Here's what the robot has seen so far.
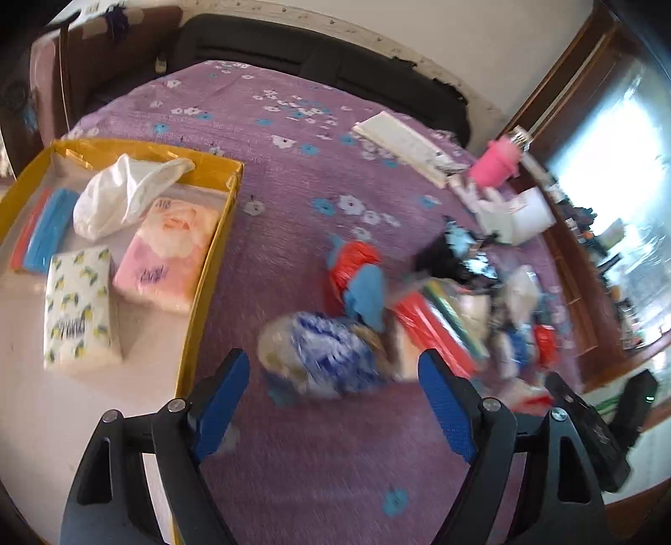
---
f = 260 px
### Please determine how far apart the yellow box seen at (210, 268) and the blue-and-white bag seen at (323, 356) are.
Approximately 8.2 cm

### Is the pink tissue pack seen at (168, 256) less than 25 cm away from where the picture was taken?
Yes

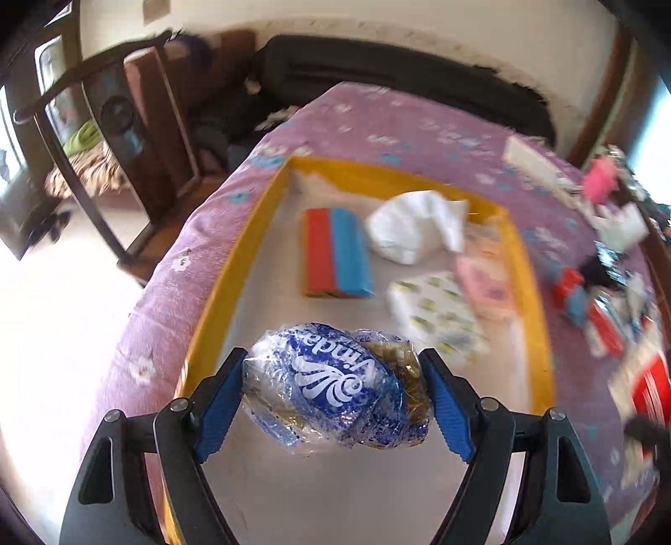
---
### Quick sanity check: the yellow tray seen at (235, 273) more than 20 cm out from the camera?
No

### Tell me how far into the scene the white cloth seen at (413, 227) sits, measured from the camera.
Approximately 20.5 cm

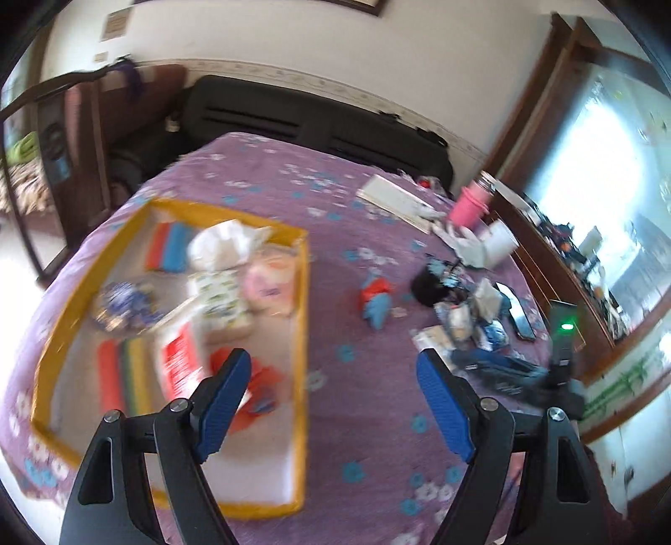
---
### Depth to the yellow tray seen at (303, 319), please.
Approximately 23.8 cm

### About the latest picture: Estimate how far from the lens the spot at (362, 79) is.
Approximately 130.6 cm

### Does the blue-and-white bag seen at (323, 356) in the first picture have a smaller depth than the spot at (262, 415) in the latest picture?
Yes

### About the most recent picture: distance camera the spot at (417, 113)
Approximately 146.2 cm

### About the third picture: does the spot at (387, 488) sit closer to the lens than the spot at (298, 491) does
No

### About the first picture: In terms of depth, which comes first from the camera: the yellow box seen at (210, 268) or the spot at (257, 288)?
The yellow box seen at (210, 268)

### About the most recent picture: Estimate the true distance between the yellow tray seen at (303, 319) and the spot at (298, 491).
Approximately 15.2 cm

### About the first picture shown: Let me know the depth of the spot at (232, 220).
Approximately 18.6 cm

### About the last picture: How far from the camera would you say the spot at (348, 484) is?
Approximately 17.6 cm

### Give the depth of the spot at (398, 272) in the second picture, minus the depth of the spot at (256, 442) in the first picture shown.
8.2 cm

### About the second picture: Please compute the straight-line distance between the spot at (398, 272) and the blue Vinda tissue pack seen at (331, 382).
Approximately 13.8 cm

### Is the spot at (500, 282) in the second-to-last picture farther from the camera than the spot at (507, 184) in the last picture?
No

